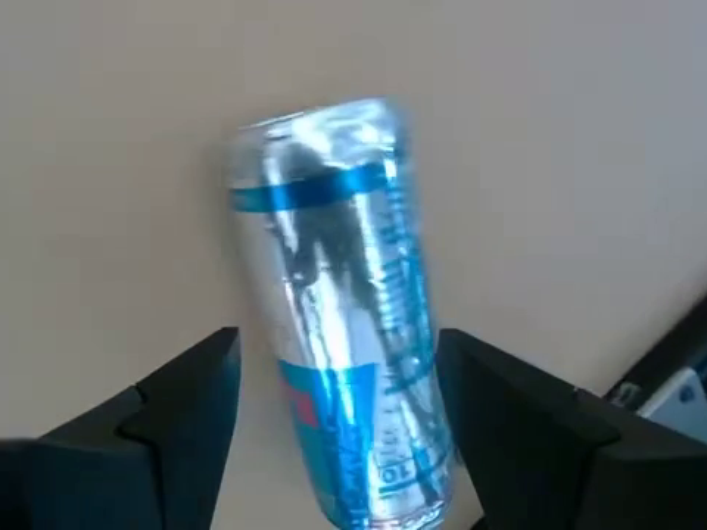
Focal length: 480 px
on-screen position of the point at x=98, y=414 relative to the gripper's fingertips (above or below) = Below.
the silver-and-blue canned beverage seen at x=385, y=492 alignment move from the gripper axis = 1.7 centimetres to the right and 6.2 centimetres down.
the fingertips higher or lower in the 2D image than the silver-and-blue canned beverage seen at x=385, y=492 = Higher.
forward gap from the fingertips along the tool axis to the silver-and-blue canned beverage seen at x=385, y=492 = 1.9 centimetres.
